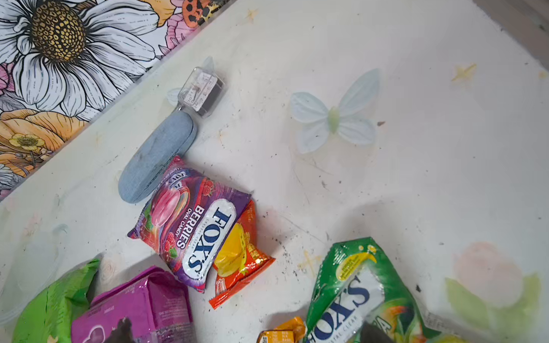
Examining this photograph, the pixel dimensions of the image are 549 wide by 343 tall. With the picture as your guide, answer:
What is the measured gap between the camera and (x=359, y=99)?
1.016ft

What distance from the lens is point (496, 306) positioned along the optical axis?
0.688 ft

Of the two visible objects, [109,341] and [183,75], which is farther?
[183,75]

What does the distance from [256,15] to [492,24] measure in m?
0.29

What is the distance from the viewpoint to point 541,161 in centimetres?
23.3

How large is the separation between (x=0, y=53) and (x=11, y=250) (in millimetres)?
395

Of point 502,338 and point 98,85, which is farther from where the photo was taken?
point 98,85

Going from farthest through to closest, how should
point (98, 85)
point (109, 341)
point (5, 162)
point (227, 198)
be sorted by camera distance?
point (5, 162)
point (98, 85)
point (227, 198)
point (109, 341)

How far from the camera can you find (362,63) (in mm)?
325

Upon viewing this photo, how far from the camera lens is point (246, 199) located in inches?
12.07

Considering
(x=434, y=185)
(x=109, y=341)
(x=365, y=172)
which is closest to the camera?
(x=109, y=341)

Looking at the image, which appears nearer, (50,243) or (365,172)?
(365,172)

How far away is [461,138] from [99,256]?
20.09 inches

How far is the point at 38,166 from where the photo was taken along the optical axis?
0.61 metres

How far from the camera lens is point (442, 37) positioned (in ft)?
0.98

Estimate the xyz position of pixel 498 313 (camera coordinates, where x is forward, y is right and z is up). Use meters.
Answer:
(0.208, 0.170, -0.103)

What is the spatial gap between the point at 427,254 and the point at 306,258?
0.355 ft

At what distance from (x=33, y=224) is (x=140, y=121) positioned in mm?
345

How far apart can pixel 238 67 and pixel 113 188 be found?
0.29 metres

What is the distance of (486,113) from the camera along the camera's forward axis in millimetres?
260

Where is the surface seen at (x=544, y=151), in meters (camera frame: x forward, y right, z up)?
(0.235, 0.216, 0.014)

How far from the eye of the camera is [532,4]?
11.59 inches

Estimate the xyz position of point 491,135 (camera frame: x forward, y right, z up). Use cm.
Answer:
(25.2, 18.9, 2.8)
